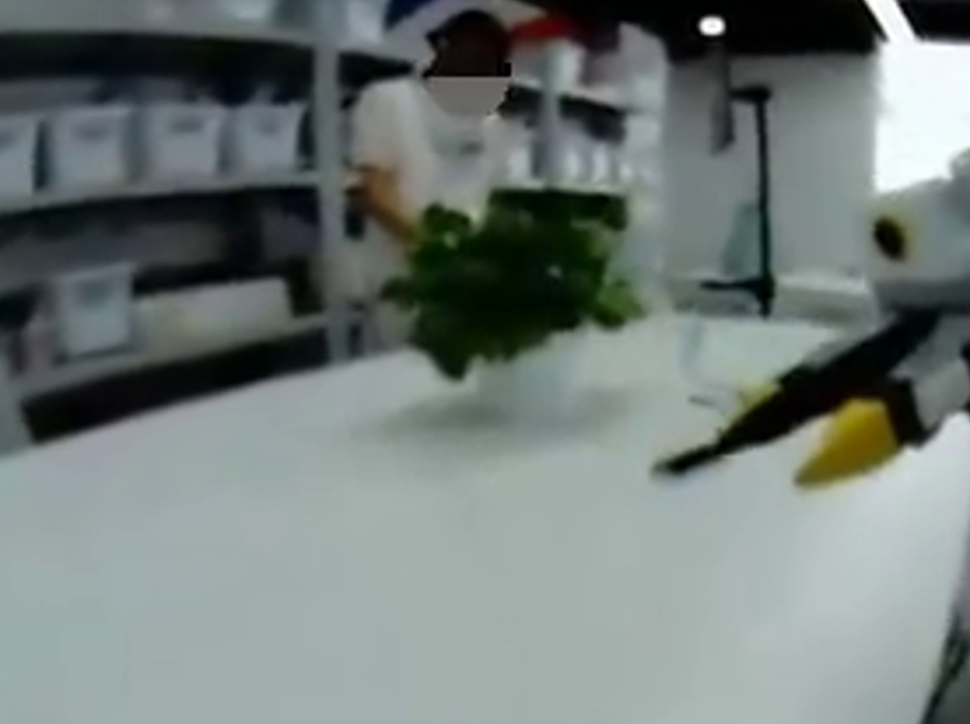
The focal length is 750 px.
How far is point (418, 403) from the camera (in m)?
1.15
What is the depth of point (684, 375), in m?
1.28
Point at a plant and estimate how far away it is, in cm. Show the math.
Pixel: (506, 281)
Edges: (404, 307), (614, 239)
Size in the image = sqrt((614 - 404)^2 + (307 - 239)^2) = 221 px
Actual size ≈ 29.8 cm
Depth = focal length * actual size / size in the image = 750 * 29.8 / 221 = 101.1 cm
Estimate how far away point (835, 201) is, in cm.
466.6
